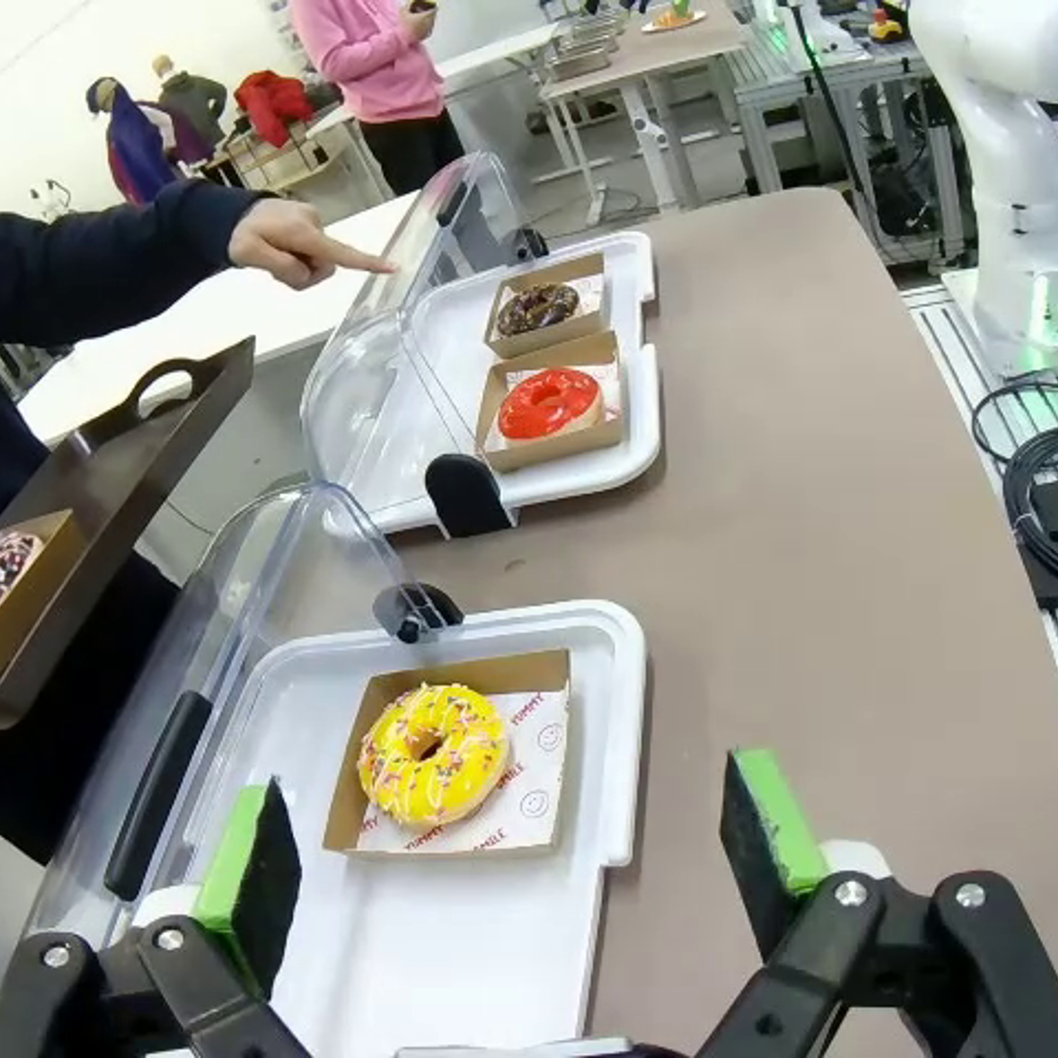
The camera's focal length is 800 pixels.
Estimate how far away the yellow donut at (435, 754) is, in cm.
48.5
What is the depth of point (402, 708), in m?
0.489
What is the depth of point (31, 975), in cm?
8.1
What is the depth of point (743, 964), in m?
0.335
